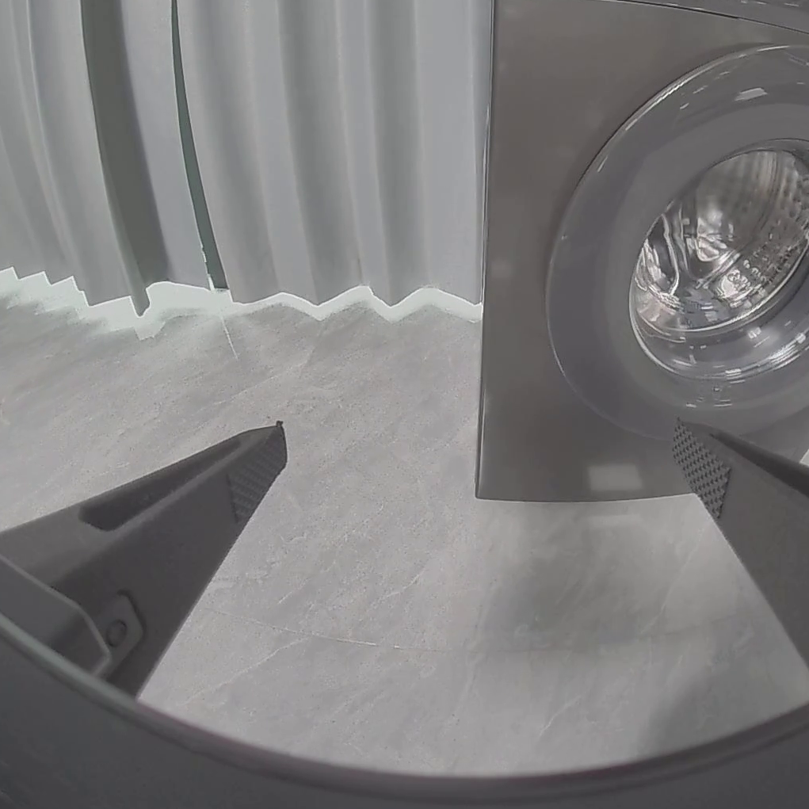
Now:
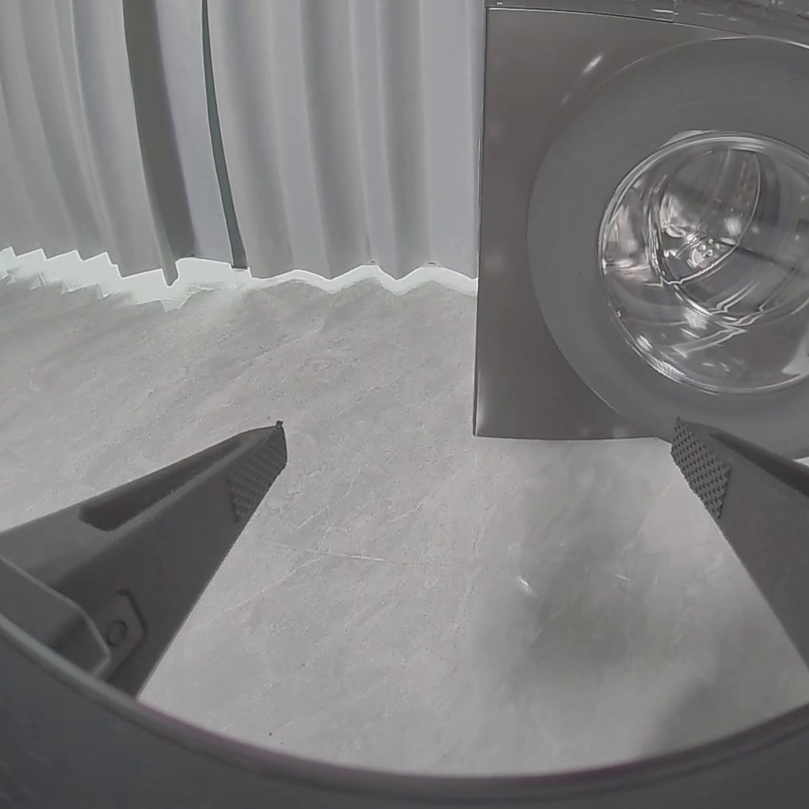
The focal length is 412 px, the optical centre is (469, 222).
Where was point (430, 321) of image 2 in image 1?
[427, 353]
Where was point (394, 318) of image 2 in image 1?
[387, 350]
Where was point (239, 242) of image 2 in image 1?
[217, 263]
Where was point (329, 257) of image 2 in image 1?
[315, 281]
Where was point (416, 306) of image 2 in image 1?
[412, 335]
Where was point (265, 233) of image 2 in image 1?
[245, 252]
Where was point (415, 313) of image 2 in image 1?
[411, 343]
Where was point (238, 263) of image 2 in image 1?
[218, 285]
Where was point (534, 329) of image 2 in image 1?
[549, 393]
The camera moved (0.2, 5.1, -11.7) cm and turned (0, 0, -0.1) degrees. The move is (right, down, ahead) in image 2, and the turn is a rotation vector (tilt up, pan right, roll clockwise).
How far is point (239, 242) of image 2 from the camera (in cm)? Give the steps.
Same point in image 1: (217, 263)
Lens distortion: too large to triangulate
Depth by eye ≈ 117.8 cm
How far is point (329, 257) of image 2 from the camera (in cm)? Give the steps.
Same point in image 1: (315, 281)
Lens distortion: small
Corrected for the turn = (315, 281) rotated by (0, 0, 0.1) degrees = (315, 281)
Shift in y = 281 - 257 = 24 px
Pixels from centre = 281 - 222 = 59 px
Depth = (focal length · move down - pixels from centre · move ahead) / shift = (412 · 5.1 - 59 · (-11.7)) / 24 = (2101.2 - (-690.3)) / 24 = 2791.5 / 24 = 116.3 cm
